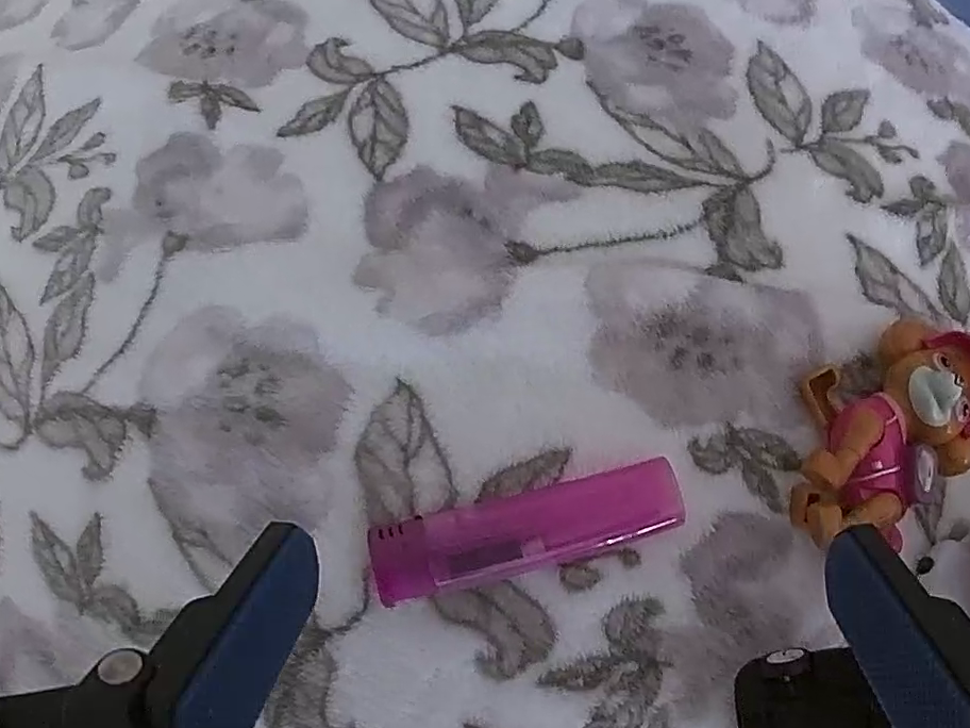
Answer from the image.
(1) How wide is the pink lighter at (529, 545), so I know how far to open the claw in cm? No need to be exact. Say it as you would aloud.
Solution: Two centimetres.
(2) Seen from the camera, which is farther off, the pup figurine at (901, 439) or the black toy car at (816, 721)?
Solution: The pup figurine.
(3) Determine the length of the pink lighter at (529, 545). Use cm. No need to be exact. Say it as you would aloud.
Solution: Eight centimetres.
